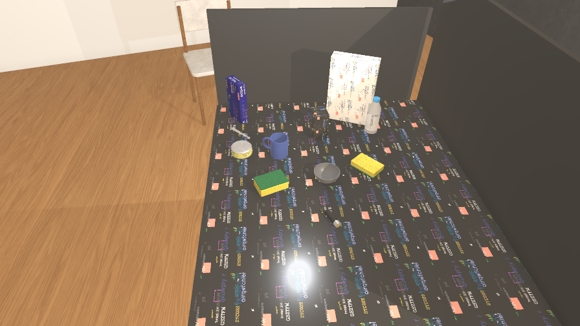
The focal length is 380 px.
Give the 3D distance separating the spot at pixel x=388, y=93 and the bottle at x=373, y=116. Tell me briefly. Looks like 0.46 metres.
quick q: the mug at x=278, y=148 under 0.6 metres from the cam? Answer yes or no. No.
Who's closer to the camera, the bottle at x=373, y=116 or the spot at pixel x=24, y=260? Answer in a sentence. The bottle at x=373, y=116 is nearer the lens.
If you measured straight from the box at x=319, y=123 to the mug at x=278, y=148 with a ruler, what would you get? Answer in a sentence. It comes to 0.22 metres.
